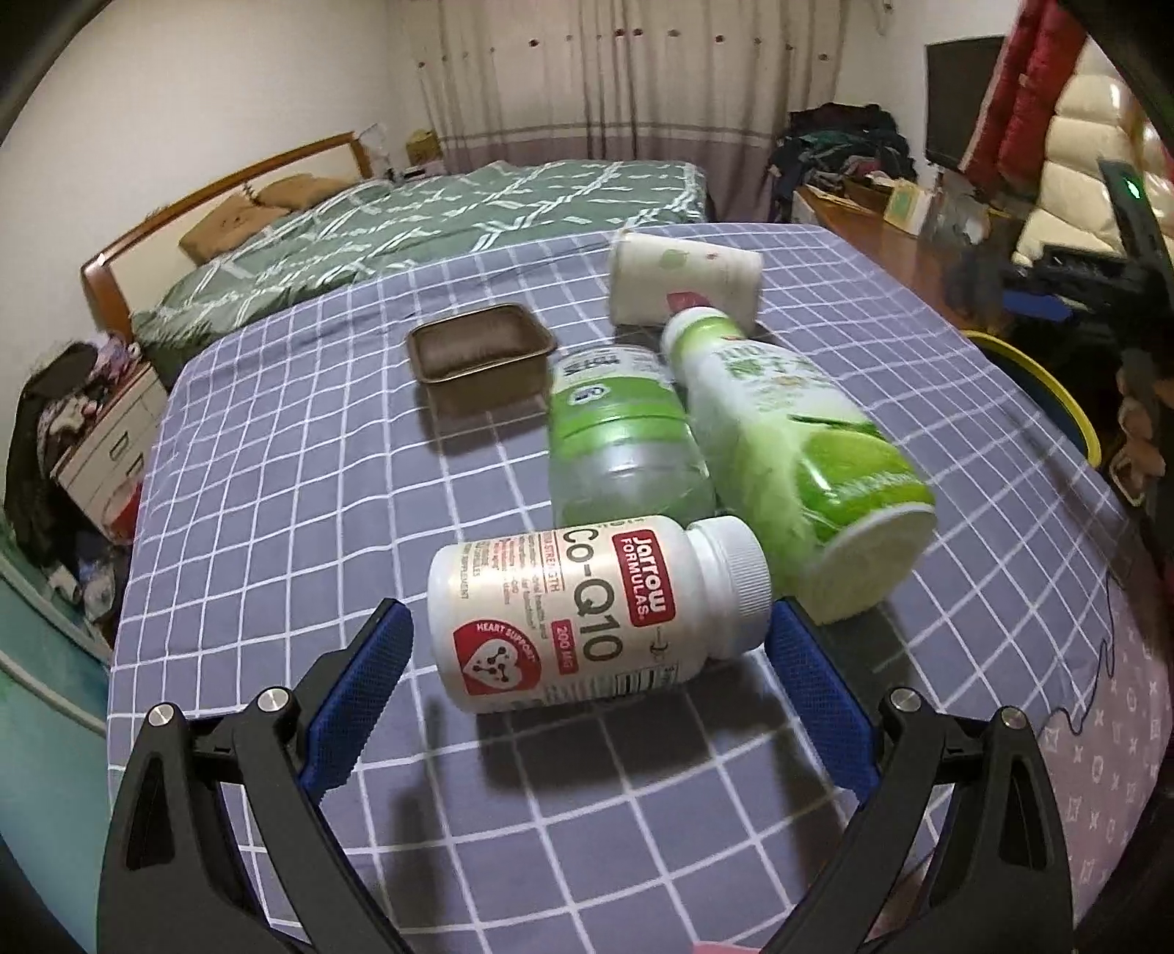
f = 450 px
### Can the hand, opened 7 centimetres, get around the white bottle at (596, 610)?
yep

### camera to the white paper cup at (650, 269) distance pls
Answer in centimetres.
22.2 centimetres

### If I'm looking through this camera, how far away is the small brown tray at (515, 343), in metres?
0.248 metres

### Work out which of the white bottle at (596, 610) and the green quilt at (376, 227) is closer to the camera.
the white bottle

